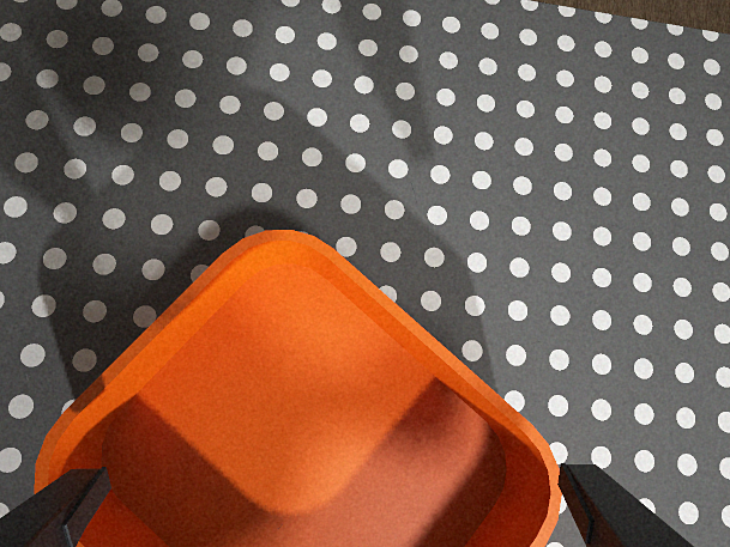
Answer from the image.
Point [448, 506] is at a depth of 0.17 metres.
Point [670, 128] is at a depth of 0.20 metres.
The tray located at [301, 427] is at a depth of 0.17 metres.
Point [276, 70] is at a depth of 0.19 metres.
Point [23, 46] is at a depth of 0.18 metres.
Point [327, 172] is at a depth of 0.19 metres.
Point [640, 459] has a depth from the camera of 0.18 metres.
